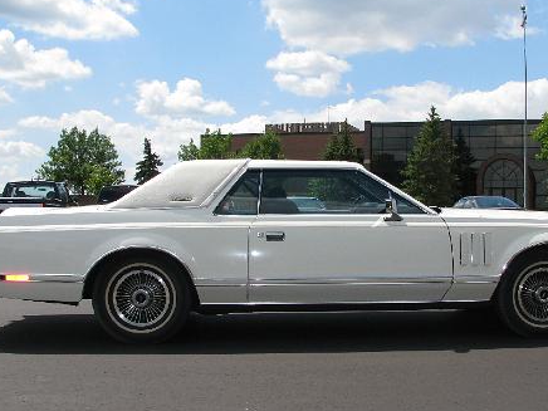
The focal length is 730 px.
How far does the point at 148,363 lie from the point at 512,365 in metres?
2.78

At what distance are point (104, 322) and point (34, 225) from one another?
1028 mm

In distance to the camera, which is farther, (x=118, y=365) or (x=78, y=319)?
(x=78, y=319)

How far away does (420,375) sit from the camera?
5245mm

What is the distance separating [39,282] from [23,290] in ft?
0.50

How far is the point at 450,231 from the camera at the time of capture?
6342mm

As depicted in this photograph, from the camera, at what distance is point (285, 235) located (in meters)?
6.26

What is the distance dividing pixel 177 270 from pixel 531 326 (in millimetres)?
3142

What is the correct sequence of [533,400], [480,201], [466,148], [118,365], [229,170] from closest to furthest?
[533,400], [118,365], [229,170], [480,201], [466,148]

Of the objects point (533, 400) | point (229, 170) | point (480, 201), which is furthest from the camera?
point (480, 201)

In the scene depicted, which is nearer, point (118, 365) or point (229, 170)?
point (118, 365)

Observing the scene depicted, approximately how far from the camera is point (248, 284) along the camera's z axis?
620cm

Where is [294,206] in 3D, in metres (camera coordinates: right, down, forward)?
(0.18, 0.01, 6.45)

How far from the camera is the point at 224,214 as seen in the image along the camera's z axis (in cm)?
640

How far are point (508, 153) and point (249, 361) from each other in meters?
71.4

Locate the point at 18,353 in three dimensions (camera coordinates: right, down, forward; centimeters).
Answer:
(-210, 122, 611)

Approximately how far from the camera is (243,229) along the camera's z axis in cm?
628

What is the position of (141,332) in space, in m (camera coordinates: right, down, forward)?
(-1.13, 1.08, 6.30)

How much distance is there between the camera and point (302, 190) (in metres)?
6.57

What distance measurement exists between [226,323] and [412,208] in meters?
2.34

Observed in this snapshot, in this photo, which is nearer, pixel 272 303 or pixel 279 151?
pixel 272 303

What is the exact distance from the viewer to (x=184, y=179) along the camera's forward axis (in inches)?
266

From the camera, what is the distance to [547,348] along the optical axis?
6.08 metres
